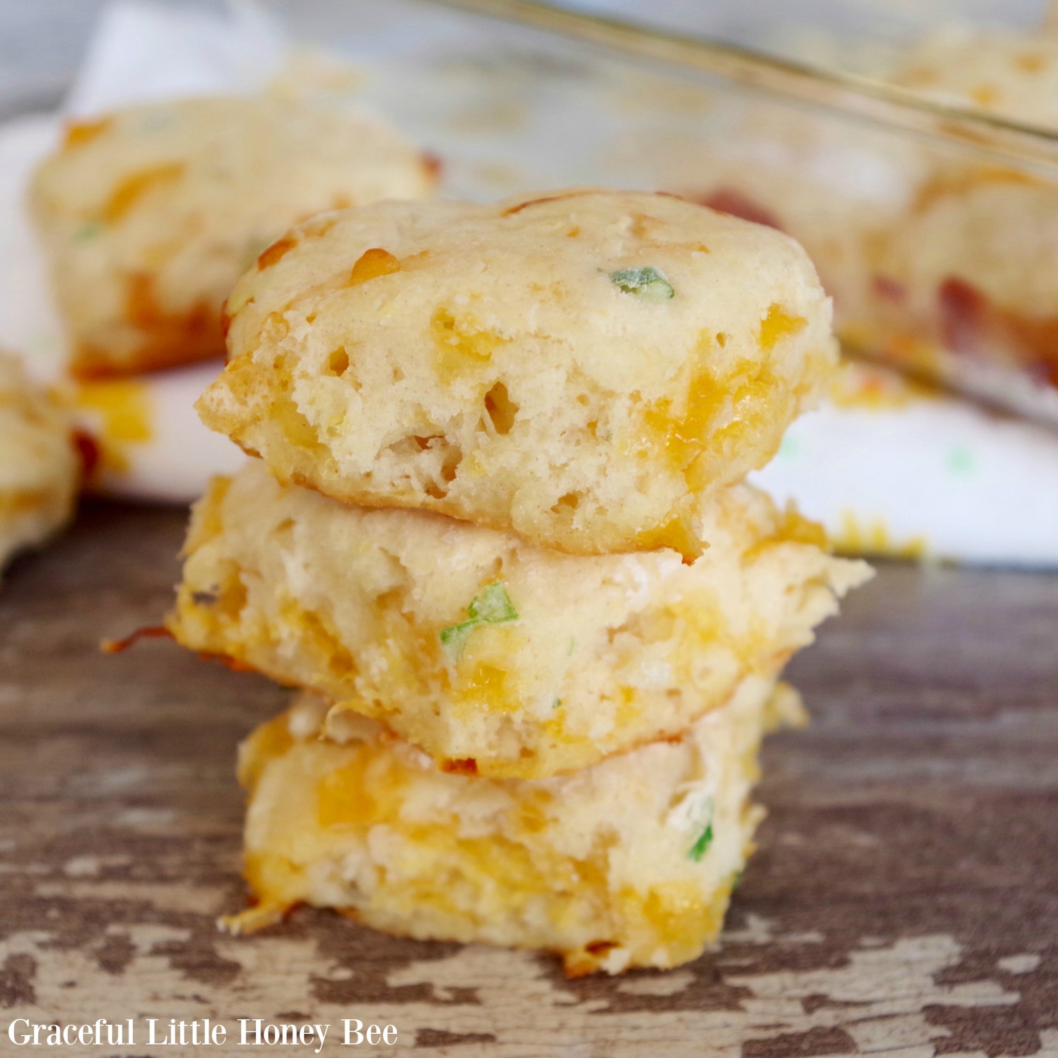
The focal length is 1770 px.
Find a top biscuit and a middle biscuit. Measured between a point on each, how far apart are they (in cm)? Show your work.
Top biscuit: pixel (526, 359), depth ≈ 15.1 cm
Middle biscuit: pixel (500, 619), depth ≈ 15.9 cm
Gap in the image plane ≈ 2.3 cm
Depth gap = 15.9 - 15.1 = 0.8 cm
Straight-line distance = sqrt(gap in the image plane^2 + depth gap^2) = sqrt(2.3^2 + 0.8^2) = 2.4 cm
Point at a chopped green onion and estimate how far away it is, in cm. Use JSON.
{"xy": [478, 616], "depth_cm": 15.9}
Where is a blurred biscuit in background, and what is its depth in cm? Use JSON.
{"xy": [195, 213], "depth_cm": 26.5}
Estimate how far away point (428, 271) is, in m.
0.155
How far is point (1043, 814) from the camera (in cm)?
19.8
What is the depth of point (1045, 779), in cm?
20.4
